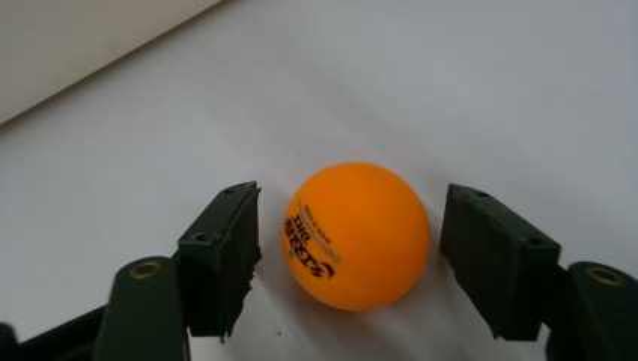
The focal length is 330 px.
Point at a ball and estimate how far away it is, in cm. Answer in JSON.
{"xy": [355, 232], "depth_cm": 7.5}
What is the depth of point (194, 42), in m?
0.15
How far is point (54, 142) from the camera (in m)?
0.13
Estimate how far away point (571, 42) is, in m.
0.15
